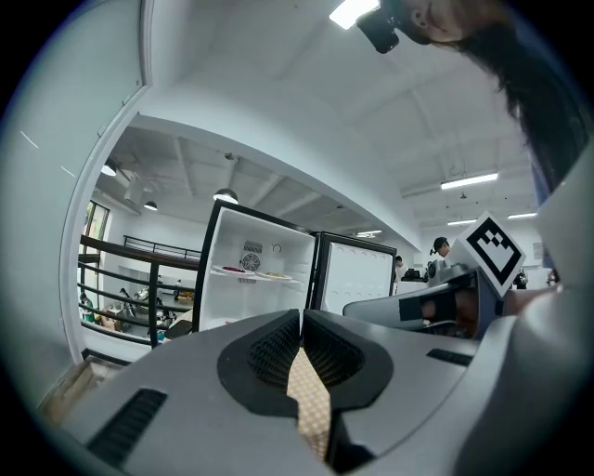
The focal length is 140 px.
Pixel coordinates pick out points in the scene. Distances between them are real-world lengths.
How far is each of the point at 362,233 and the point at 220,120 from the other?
19.067 ft

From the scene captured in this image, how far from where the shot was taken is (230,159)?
237.2 centimetres

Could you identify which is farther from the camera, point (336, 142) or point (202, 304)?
point (336, 142)

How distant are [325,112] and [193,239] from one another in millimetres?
5605

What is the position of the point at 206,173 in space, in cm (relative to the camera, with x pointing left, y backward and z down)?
(288.8, -368.9, -205.3)

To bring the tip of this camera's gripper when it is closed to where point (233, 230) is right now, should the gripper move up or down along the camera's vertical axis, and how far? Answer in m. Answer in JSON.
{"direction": "up", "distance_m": 0.092}

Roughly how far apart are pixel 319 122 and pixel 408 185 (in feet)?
10.33

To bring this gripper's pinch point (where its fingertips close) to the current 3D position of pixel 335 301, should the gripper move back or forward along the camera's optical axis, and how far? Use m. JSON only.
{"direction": "forward", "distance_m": 0.414}

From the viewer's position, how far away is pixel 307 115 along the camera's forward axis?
177.6 centimetres

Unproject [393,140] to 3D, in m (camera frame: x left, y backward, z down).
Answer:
(-1.924, -2.200, -2.008)

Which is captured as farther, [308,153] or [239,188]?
[239,188]

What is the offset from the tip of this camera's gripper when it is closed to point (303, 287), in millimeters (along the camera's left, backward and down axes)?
(-13, -448, 147)

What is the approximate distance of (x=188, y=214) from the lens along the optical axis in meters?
4.34

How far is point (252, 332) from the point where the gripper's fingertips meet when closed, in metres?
0.05

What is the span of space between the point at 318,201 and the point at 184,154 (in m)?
4.15

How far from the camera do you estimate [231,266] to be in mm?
572

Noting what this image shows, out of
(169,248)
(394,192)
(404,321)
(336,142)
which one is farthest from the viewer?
(169,248)

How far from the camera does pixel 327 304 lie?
0.50m

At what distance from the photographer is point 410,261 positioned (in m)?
4.93

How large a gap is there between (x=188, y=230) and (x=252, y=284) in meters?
5.50

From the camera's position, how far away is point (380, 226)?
9.795 feet

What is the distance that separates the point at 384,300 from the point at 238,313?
636mm

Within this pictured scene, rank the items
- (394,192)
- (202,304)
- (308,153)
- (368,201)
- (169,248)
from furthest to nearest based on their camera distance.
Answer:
(169,248) > (394,192) > (368,201) > (308,153) > (202,304)

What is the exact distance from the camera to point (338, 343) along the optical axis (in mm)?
65

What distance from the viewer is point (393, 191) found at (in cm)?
328.0

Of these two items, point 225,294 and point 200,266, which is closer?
point 200,266

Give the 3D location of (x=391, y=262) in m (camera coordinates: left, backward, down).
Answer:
(-0.448, -0.605, 0.115)
